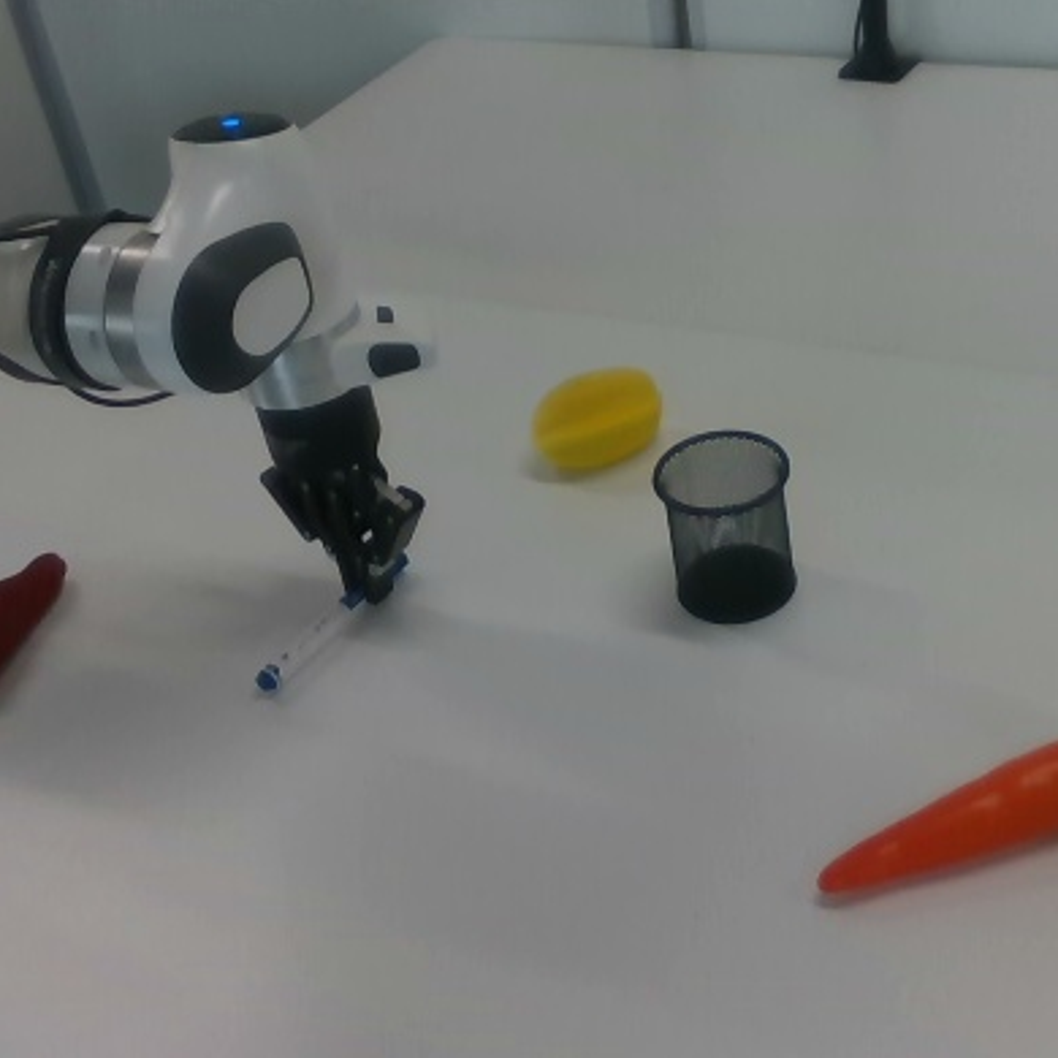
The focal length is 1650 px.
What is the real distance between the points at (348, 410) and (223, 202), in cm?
17.7
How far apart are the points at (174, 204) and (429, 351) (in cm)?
18.8
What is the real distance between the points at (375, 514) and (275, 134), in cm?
28.7
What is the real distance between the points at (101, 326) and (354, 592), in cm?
32.0
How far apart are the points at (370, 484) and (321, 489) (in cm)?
4.7
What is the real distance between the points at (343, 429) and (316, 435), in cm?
1.8
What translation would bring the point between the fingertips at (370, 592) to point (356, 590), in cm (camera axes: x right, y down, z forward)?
-0.9, -0.2, -0.2
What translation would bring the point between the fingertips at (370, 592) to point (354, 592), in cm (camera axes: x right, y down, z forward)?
-1.1, 0.0, -0.4
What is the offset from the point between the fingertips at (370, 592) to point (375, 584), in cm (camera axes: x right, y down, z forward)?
0.8, -0.8, -2.3
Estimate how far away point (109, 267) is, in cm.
91.4
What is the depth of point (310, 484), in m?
1.10
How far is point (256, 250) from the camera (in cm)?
93.1
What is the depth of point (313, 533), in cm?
114.6
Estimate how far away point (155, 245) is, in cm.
91.4
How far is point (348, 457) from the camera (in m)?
1.07
